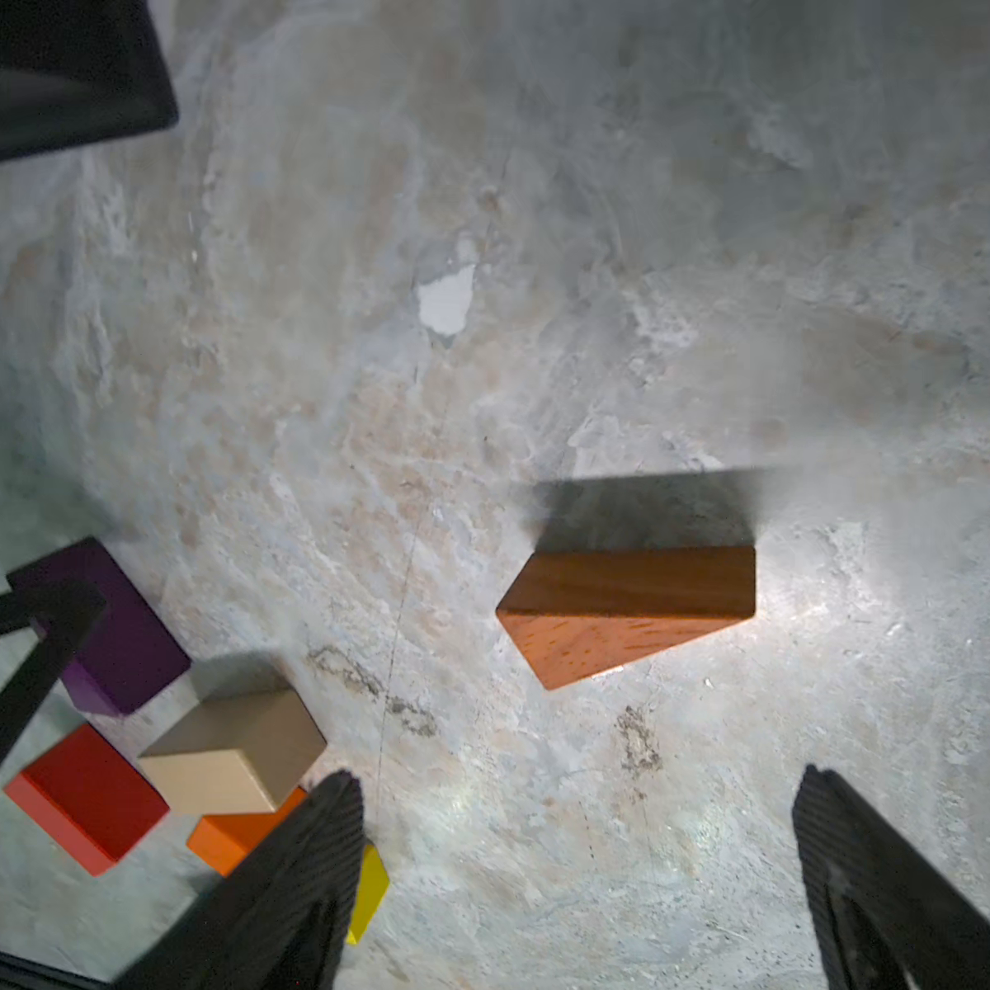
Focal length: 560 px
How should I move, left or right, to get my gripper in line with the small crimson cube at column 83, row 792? Easy: left.
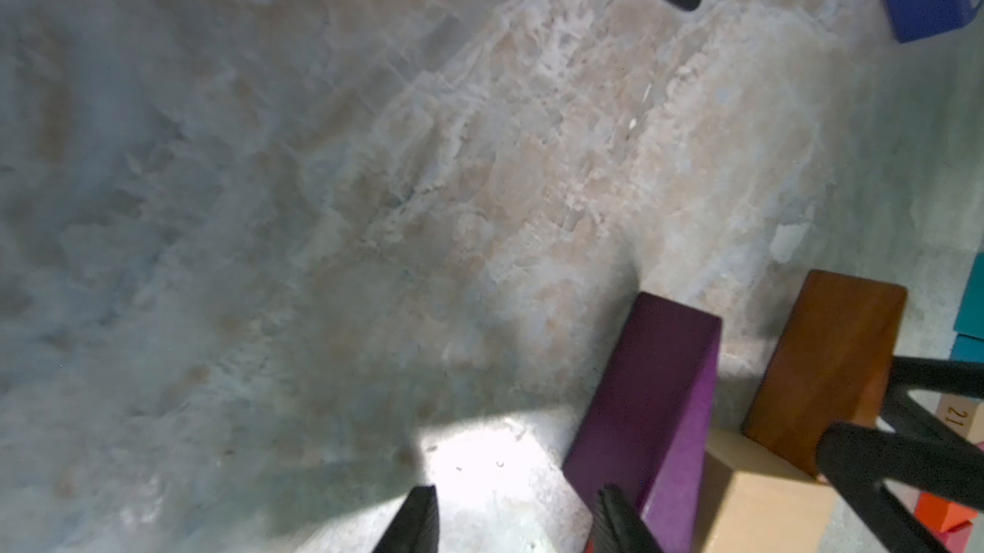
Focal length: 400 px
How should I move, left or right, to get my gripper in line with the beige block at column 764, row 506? Easy: right.
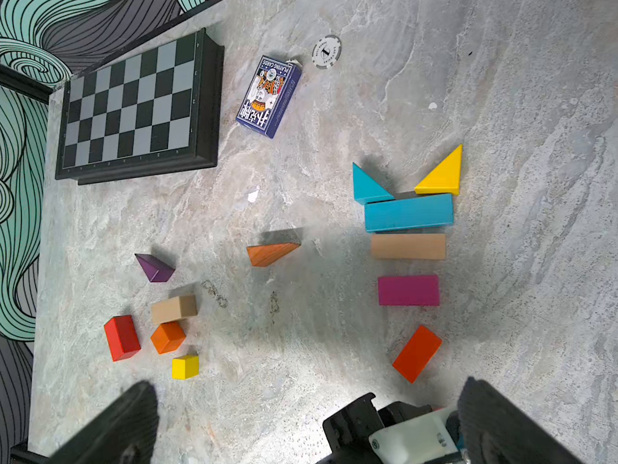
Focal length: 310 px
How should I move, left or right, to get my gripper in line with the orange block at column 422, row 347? Easy: right.
